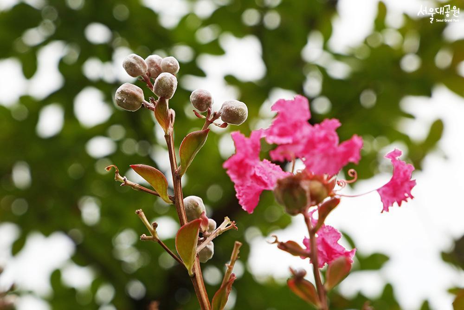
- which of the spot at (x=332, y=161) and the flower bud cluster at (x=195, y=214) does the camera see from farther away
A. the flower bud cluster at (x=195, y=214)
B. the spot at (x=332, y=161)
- A
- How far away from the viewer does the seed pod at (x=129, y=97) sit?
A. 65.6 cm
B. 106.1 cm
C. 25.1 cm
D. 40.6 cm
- C
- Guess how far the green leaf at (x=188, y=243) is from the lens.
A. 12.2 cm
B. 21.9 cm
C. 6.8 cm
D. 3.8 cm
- B
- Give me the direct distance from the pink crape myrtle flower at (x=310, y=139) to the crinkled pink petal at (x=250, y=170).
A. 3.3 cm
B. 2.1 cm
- B
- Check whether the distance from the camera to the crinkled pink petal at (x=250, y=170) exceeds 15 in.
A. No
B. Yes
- A
